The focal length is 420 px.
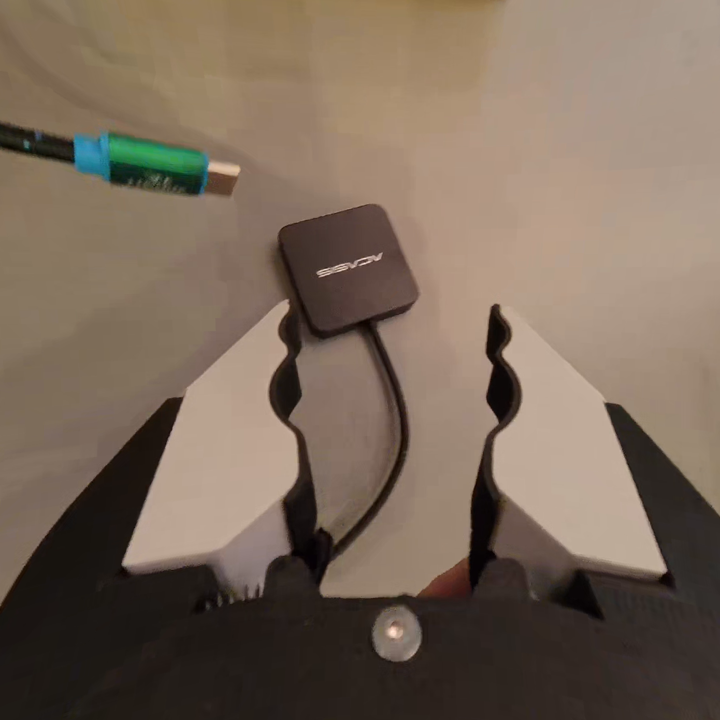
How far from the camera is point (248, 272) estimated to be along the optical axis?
0.729 feet

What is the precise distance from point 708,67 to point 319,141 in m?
0.318

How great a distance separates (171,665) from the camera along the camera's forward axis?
50 millimetres

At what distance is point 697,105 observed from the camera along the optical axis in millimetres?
286

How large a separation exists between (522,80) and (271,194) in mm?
191

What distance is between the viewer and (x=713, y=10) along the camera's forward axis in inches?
12.14

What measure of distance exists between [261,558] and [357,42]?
0.300 metres

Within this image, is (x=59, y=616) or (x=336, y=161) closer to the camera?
(x=59, y=616)

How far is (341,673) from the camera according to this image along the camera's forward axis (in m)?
0.048

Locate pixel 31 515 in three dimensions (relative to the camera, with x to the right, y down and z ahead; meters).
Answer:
(-0.137, 0.065, 0.191)

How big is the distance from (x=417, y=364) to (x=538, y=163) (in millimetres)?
160

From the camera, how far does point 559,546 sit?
0.062 metres

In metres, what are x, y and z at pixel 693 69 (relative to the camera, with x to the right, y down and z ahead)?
(0.259, -0.226, 0.293)

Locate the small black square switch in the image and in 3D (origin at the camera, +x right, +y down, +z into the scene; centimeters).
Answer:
(348, 270), at (-0.5, -4.7, 21.7)

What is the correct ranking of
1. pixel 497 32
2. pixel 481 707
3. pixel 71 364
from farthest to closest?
pixel 497 32 > pixel 71 364 > pixel 481 707

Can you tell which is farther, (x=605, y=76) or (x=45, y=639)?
(x=605, y=76)

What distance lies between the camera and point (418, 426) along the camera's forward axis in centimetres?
21.7

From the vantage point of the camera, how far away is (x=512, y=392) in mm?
93
